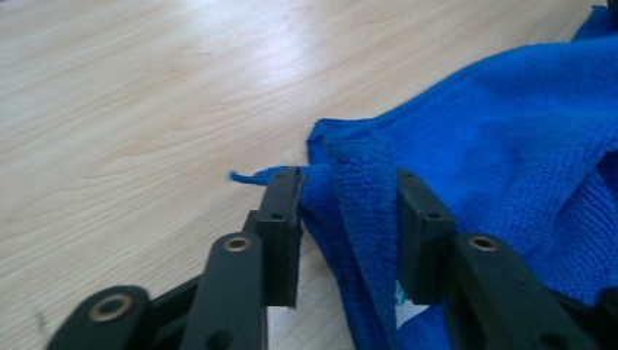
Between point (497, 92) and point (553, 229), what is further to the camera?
point (497, 92)

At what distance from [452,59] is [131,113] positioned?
223 mm

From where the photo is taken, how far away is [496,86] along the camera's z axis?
0.188 meters

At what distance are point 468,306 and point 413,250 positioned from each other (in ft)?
0.056

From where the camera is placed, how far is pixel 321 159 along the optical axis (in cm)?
17.3

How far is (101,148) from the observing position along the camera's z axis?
0.605ft

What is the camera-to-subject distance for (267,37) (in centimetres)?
24.4

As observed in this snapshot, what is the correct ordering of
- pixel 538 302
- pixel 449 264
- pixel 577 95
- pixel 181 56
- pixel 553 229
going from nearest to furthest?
pixel 538 302
pixel 449 264
pixel 553 229
pixel 577 95
pixel 181 56

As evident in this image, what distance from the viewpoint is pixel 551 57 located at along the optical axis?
0.606ft

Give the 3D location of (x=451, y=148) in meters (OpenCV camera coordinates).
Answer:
(0.077, -0.014, 0.170)

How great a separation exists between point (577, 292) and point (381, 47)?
0.191 m

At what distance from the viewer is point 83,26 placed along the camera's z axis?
0.836ft

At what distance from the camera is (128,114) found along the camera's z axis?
199mm

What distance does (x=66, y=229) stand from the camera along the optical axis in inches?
6.13

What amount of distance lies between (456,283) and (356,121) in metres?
0.131

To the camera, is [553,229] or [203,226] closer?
[553,229]

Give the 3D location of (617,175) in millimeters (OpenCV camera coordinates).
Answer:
(126, 1, 127)

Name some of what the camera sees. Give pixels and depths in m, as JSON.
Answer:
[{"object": "cloth", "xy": [510, 146], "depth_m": 0.159}]
